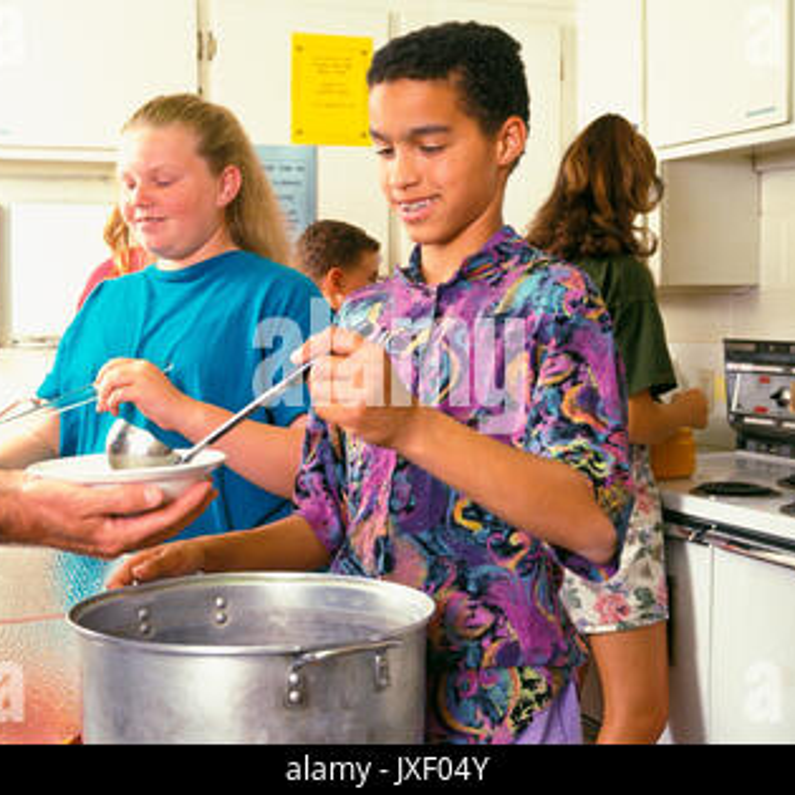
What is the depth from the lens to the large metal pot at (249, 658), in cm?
71.6
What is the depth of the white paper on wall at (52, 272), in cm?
322.3
